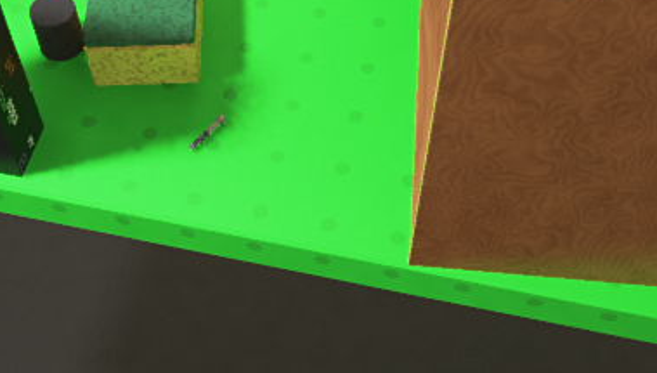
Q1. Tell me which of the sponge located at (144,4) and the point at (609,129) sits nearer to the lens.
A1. the point at (609,129)

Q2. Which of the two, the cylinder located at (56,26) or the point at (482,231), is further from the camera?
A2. the cylinder located at (56,26)

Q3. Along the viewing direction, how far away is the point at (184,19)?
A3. around 55.7 centimetres

